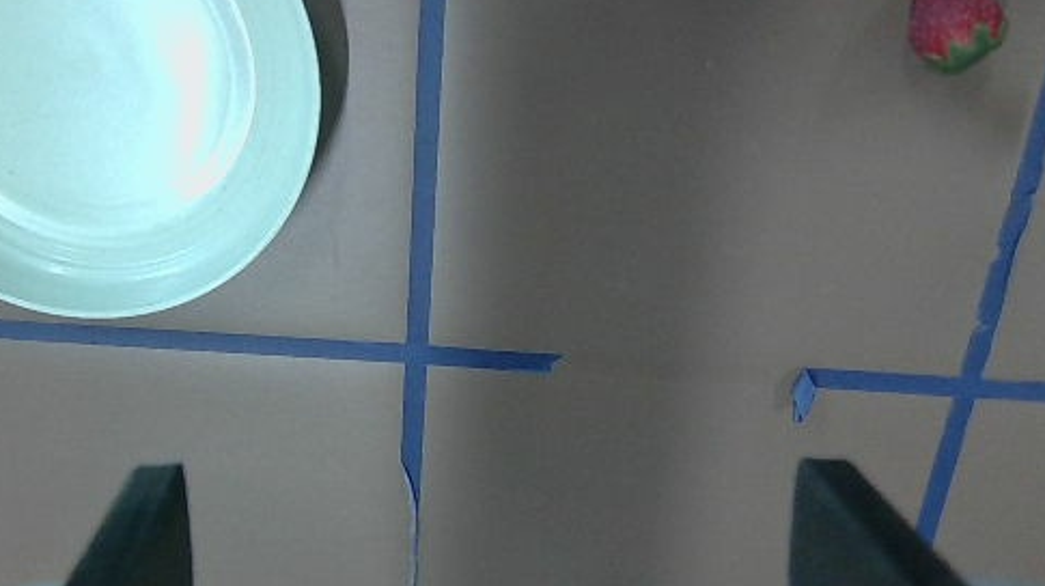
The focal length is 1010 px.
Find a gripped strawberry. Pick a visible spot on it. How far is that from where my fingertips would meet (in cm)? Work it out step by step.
Where the fingertips would meet: pixel (487, 487), depth ≈ 15.9 cm
Gripped strawberry: pixel (955, 29), depth ≈ 34.7 cm
Forward = object depth - fingertip depth = 34.7 - 15.9 = 18.8 cm
Right of the fingertips ≈ 17.5 cm
Down from the fingertips ≈ -11.3 cm
Distance = sqrt(forward^2 + right^2 + down^2) = sqrt(18.8^2 + 17.5^2 + (-11.3)^2) = 28.1 cm
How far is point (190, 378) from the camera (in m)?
0.455
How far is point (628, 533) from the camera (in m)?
0.472
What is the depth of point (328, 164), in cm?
41.2
